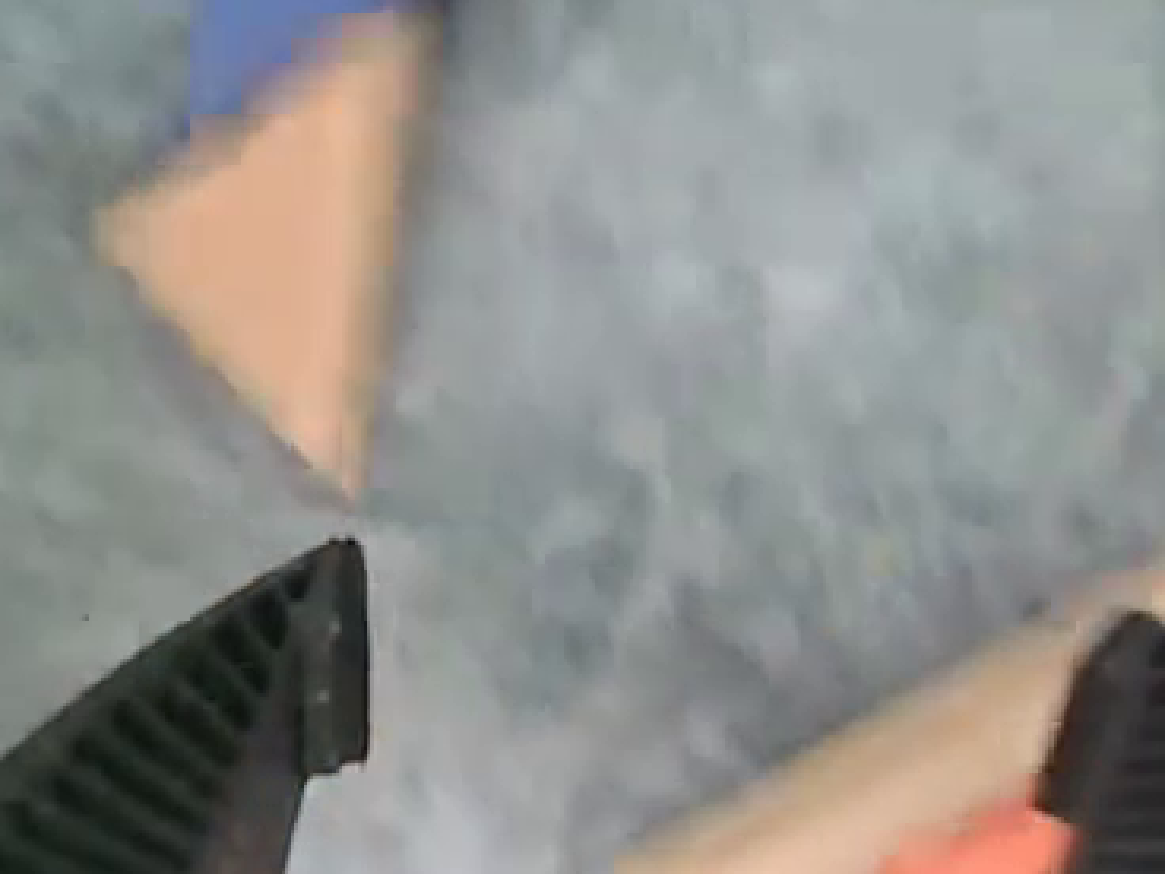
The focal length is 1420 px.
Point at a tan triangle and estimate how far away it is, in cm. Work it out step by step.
Pixel: (258, 242)
Edge pixels: (106, 211), (394, 255)
Span in the image = sqrt((394 - 106)**2 + (255 - 211)**2) = 291 px
Physical span ~ 2.8 cm
Distance from the camera = focal length * physical span / span in the image = 1420 * 2.8 / 291 = 13.7 cm
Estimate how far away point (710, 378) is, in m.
0.15
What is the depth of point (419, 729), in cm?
15.4
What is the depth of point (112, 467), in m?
0.14
